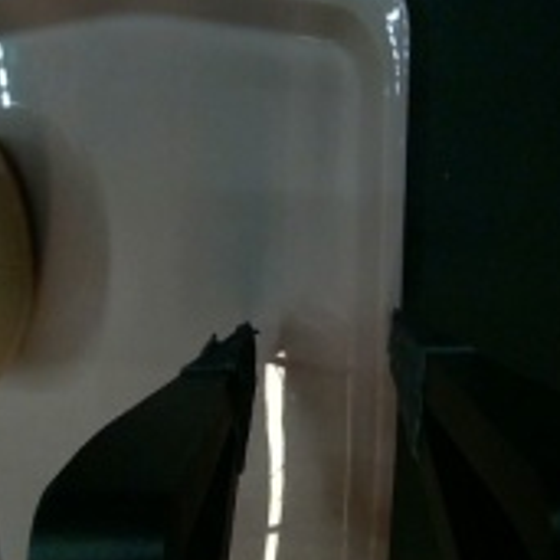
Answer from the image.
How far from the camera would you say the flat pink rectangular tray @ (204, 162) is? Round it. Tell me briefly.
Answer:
I'd say 15 centimetres.
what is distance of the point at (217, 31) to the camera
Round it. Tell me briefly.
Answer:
Close to 14 centimetres.
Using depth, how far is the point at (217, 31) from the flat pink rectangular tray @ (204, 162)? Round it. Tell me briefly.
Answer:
About 3 centimetres apart.
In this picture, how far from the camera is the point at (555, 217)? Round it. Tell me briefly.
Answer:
14 centimetres.
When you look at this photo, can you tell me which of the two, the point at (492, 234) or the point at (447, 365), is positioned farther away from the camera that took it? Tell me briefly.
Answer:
It would be the point at (492, 234).
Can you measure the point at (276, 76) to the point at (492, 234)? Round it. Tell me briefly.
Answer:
About 7 centimetres apart.
